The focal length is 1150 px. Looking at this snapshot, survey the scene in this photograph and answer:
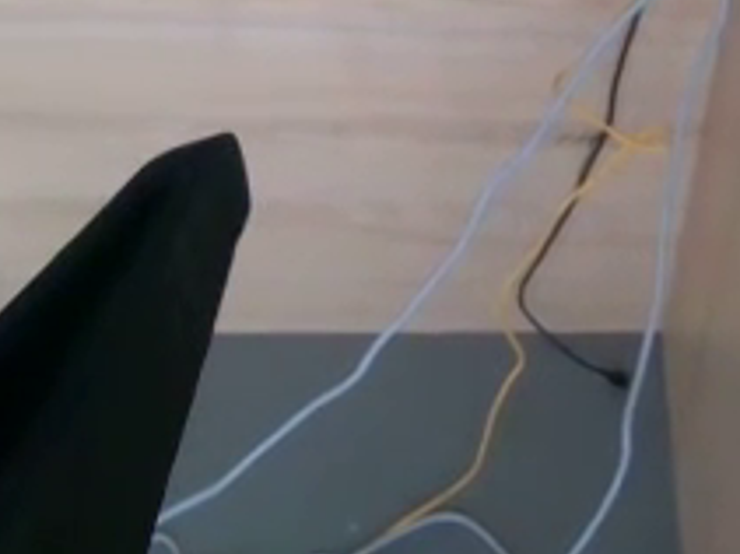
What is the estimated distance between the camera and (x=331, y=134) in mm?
1071

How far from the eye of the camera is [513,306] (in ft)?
4.063

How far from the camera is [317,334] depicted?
51.08 inches

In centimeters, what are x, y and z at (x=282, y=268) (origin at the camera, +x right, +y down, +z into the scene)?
(-7.9, -0.8, 121.9)

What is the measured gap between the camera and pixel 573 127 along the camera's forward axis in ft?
3.370

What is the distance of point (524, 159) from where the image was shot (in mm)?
1065

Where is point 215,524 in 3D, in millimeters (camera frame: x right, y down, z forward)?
(-137, 238, 1189)

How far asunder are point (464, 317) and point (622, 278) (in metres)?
0.177

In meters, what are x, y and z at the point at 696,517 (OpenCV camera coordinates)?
(0.289, 0.214, 1.005)

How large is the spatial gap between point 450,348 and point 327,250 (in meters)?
0.176

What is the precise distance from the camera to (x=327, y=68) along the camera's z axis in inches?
39.86

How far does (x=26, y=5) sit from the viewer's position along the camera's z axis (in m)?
0.997

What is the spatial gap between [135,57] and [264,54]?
108 millimetres

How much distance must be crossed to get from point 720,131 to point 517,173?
0.230m

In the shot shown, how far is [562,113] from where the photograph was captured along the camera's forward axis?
3.333 ft

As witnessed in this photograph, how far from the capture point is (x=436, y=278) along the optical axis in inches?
47.61
